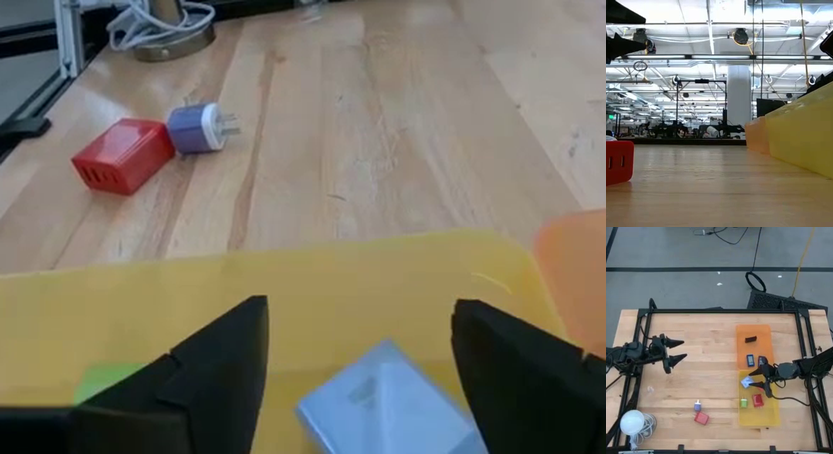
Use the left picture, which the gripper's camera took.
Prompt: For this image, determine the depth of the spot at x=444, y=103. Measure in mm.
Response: 342

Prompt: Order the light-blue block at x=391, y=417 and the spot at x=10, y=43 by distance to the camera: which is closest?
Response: light-blue block at x=391, y=417

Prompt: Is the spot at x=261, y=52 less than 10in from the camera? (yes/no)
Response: no

